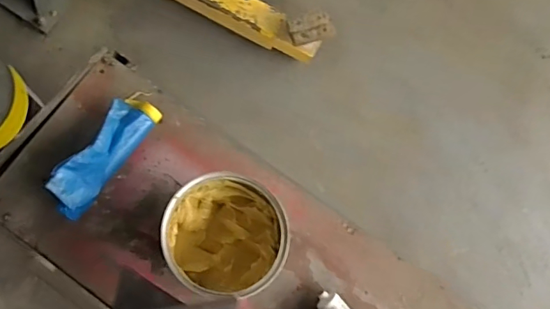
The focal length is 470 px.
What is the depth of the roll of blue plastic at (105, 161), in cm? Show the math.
Opposite edges: (147, 101), (58, 209)
Actual size ≈ 21.0 cm
Size in the image = √((147 - 58)² + (209 - 101)²) = 140 px
Depth = focal length × actual size / size in the image = 470 × 21.0 / 140 = 70.5 cm
